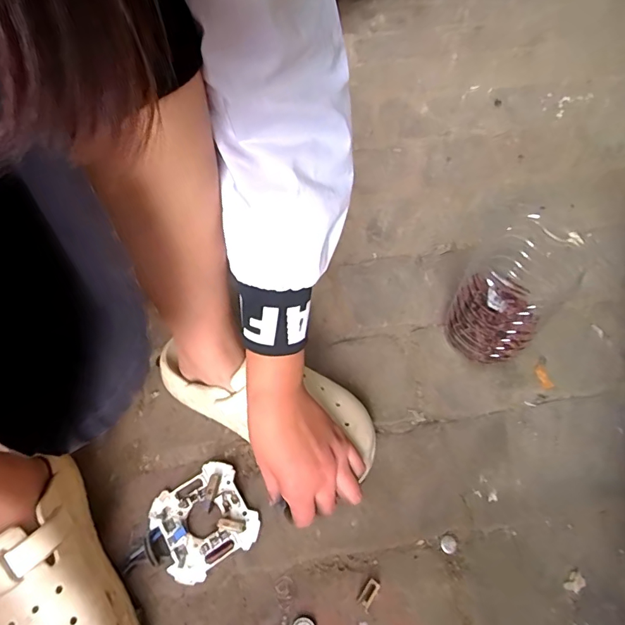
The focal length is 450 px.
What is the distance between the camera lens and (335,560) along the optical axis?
42.5cm

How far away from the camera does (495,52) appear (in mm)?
903

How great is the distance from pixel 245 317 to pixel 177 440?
202 millimetres

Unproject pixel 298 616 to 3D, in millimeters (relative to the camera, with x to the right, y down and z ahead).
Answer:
(-12, 272, 400)

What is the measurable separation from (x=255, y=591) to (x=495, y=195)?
625 mm

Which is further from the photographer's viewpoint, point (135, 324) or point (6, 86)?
point (135, 324)

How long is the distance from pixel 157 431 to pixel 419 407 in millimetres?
291

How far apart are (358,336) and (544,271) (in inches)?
8.66

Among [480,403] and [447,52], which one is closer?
[480,403]

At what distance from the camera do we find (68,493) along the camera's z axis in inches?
16.92

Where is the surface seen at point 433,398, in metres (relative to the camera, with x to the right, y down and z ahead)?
(0.139, 0.098, 0.512)

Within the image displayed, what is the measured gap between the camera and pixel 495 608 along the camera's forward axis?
15.91 inches

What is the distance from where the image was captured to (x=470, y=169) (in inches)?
29.96

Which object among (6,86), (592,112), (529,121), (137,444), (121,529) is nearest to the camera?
(6,86)

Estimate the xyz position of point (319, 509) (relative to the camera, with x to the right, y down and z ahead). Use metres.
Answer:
(0.006, 0.175, 0.396)

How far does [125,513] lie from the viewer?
0.44 m

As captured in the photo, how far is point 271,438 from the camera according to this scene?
0.38m

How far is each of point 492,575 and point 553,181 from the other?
591mm

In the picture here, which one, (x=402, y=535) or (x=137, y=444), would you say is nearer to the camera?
(x=402, y=535)

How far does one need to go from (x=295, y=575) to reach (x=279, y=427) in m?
0.15

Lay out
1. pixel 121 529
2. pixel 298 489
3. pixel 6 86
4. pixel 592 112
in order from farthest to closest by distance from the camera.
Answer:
pixel 592 112
pixel 121 529
pixel 298 489
pixel 6 86

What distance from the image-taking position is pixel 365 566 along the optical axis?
16.61 inches

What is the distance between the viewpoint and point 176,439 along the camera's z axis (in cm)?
48.5
